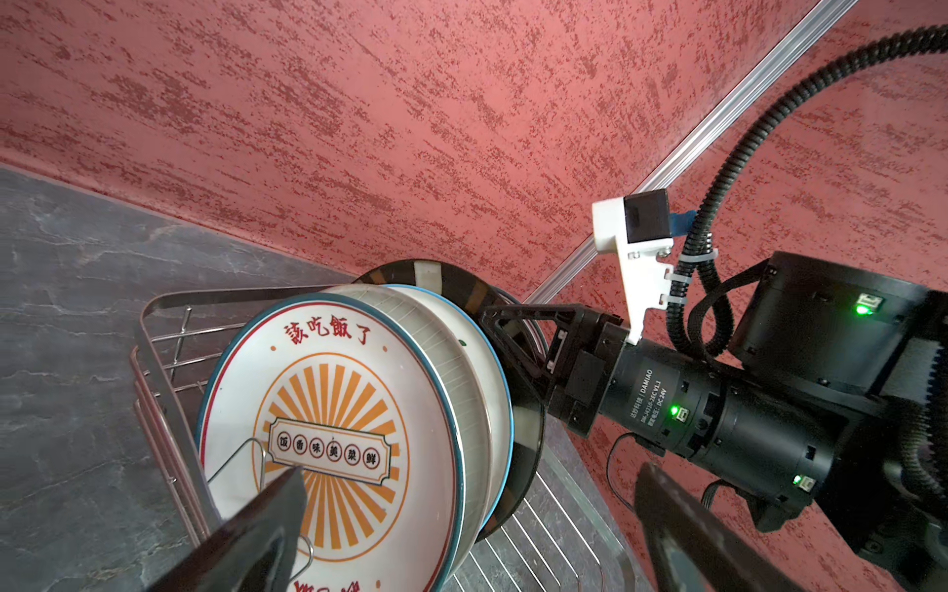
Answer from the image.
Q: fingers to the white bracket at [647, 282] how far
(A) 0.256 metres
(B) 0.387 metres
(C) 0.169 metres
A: (C)
